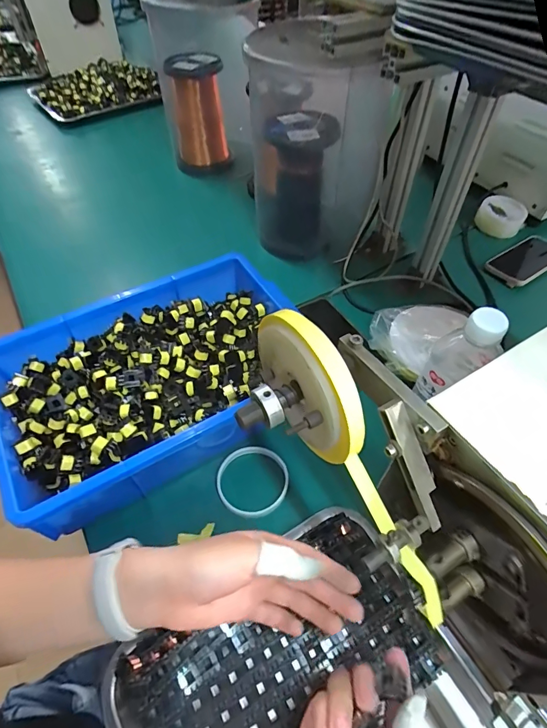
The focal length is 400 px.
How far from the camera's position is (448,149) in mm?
531

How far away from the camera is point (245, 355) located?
1.674ft

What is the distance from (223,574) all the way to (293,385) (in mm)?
144

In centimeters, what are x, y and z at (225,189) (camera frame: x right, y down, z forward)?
(-11.7, -42.2, 96.7)

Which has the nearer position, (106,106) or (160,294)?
(160,294)

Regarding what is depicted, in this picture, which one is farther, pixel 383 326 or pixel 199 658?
pixel 383 326

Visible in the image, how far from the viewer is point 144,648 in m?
0.357

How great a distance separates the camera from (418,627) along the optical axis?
38.0cm

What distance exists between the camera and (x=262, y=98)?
68.8 cm

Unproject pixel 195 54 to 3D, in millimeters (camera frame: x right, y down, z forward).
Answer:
(-153, -612, 788)

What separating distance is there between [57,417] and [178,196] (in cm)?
73.9

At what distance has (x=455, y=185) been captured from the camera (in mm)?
538

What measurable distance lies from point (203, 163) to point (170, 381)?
626 mm

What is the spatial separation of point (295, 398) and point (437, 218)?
17.14 inches

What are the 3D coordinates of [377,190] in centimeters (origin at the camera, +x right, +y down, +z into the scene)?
(16.6, -27.6, 63.7)

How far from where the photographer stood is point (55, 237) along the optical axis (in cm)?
117.9

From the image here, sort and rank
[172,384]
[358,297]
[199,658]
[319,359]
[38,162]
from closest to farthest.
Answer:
1. [319,359]
2. [199,658]
3. [172,384]
4. [358,297]
5. [38,162]

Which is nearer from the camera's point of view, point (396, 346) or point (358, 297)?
point (396, 346)

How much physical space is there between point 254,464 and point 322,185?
0.448 metres

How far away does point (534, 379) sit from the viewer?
0.882 feet

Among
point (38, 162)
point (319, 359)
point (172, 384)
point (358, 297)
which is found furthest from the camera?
point (38, 162)

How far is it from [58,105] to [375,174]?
1126 mm

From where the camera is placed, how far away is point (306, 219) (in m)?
0.707
